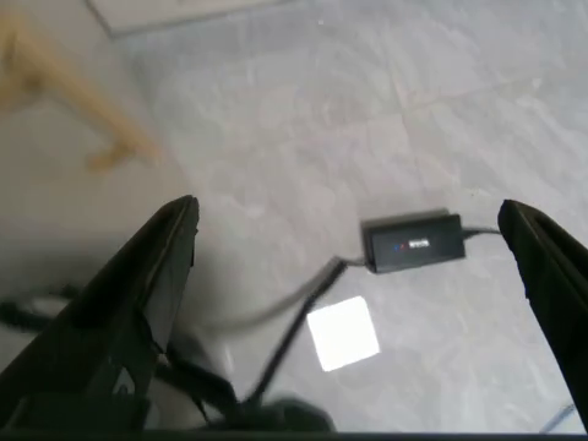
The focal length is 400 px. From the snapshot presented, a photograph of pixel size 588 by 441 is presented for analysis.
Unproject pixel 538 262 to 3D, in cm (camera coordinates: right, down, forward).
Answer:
(7.2, 1.3, 11.3)

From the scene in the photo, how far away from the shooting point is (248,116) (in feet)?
2.718

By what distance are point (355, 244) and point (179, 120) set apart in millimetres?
439

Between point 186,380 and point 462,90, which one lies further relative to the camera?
point 462,90

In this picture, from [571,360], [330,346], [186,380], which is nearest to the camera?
[571,360]

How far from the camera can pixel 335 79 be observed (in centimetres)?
85.3

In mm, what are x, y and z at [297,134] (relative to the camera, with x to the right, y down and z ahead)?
(8, -180, 839)

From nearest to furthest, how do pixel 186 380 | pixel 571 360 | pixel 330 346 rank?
pixel 571 360
pixel 186 380
pixel 330 346

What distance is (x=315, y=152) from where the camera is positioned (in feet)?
2.763

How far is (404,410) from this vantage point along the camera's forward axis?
864 millimetres

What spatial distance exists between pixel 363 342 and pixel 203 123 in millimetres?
561

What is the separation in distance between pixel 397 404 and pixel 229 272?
466 mm

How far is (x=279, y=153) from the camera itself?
2.737ft

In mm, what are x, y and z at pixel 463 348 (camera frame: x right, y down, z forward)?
(381, 288, 871)

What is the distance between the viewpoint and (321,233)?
0.846m

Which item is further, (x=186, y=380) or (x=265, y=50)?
(x=265, y=50)

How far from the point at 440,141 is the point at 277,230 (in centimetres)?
41.2

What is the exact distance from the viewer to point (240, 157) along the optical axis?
82.6cm

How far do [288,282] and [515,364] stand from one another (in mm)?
561

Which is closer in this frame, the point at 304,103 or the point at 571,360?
the point at 571,360

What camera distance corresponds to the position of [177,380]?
22.43 inches

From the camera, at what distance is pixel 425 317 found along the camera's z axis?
856mm

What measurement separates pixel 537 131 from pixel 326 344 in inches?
27.42
